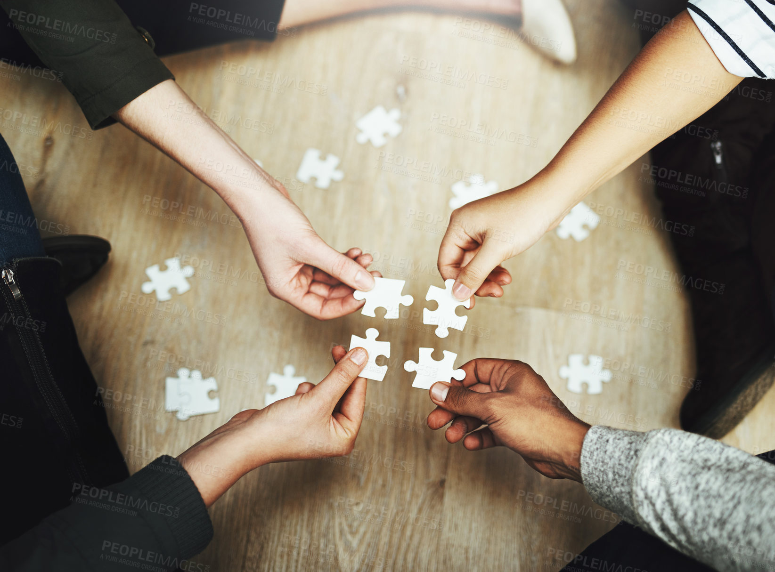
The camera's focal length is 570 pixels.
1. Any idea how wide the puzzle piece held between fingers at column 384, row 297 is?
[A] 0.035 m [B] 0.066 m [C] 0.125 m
[A] 0.035 m
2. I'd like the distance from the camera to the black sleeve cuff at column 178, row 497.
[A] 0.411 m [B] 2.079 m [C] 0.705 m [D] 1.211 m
[A] 0.411 m
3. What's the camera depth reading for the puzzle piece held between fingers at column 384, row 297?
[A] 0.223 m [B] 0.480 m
[B] 0.480 m
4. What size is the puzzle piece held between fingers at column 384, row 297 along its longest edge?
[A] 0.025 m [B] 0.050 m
[B] 0.050 m
